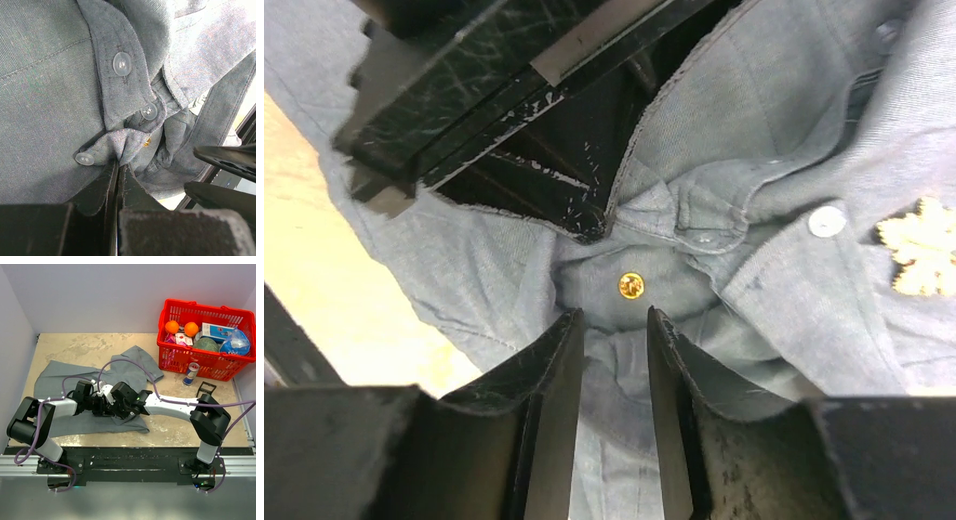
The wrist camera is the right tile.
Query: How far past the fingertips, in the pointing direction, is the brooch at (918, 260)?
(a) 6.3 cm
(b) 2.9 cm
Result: (b) 2.9 cm
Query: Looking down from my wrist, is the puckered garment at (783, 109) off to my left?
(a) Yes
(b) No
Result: (b) No
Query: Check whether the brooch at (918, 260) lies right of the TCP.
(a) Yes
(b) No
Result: (a) Yes
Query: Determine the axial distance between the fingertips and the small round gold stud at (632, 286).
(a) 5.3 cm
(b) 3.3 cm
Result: (b) 3.3 cm
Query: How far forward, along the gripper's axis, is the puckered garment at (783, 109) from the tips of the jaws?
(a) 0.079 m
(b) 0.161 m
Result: (a) 0.079 m
